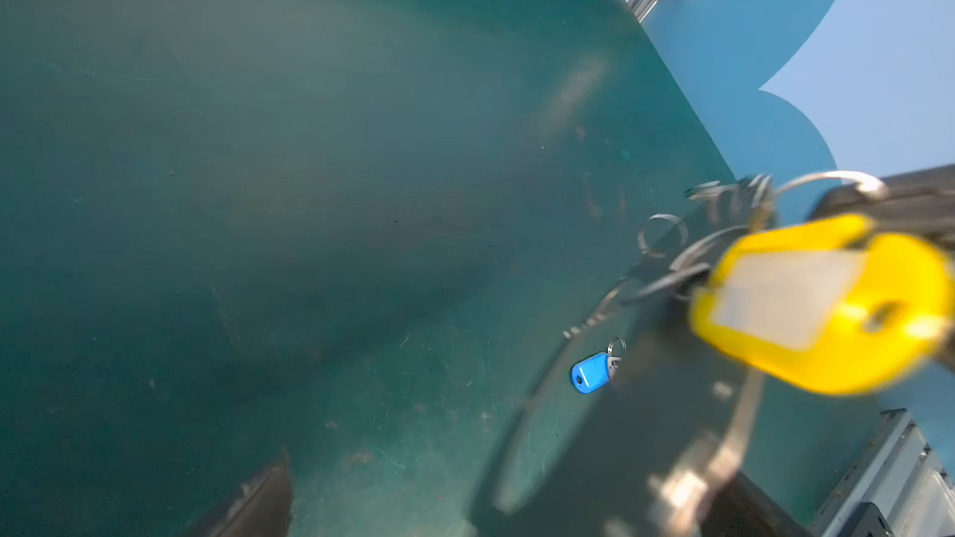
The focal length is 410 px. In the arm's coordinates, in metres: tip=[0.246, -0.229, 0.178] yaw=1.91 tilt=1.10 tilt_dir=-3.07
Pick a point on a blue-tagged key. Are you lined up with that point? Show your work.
Blue-tagged key: at (592, 371)
Spot straight below the gripper: (345, 511)
Gap right in the picture ≈ 0.177 m
Gap up in the picture ≈ 0.090 m
Picture right, in the arm's axes = (cos(yaw), sin(yaw)) = (cos(1.91), sin(1.91)) = (-0.333, 0.943)
Picture up, in the arm's axes = (-sin(yaw), cos(yaw)) = (-0.943, -0.333)
Move = gap right × picture right + gap up × picture up = 0.177 × (-0.333, 0.943) + 0.090 × (-0.943, -0.333) = (-0.144, 0.137) m
Goal = tip + move = (0.246, -0.229) + (-0.144, 0.137) = (0.102, -0.092) m
Length of the move = √((-0.144)² + 0.137²) = 0.199 m
Lined up (within 0.02 m)? 0.199 ≥ 0.02, so no
